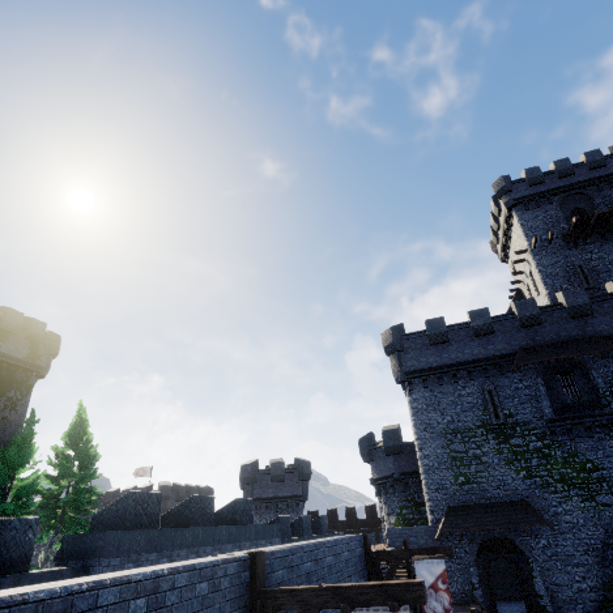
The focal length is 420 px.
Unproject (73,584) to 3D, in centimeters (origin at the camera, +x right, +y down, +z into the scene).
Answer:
(-265, 319, 498)

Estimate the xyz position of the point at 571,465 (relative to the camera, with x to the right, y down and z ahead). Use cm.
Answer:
(1532, 916, 2374)

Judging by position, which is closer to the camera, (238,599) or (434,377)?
(238,599)

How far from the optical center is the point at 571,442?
79.3 feet

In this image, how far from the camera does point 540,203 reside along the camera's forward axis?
3704 centimetres

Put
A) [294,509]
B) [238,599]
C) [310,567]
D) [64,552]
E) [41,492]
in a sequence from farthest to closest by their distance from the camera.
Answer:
[294,509], [41,492], [310,567], [64,552], [238,599]

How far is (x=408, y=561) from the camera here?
17.8 metres

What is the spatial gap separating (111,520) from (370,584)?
7.52m

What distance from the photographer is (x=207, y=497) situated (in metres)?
14.9

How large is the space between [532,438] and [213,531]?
20.1 meters

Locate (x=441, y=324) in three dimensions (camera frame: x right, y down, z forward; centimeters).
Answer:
(950, 127, 2895)

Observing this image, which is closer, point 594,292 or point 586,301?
point 586,301

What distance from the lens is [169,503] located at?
52827 mm

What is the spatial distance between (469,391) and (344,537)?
52.5ft

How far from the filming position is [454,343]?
93.9 ft

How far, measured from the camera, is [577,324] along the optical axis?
26.3 m

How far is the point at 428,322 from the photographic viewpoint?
29367 mm

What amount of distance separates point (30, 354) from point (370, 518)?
3385 centimetres

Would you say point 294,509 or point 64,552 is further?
point 294,509

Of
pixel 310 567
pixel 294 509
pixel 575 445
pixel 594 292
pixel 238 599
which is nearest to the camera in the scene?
pixel 238 599

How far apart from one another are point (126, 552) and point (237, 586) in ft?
13.0

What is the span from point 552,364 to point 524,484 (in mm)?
7753

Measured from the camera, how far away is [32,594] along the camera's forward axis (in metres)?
4.51
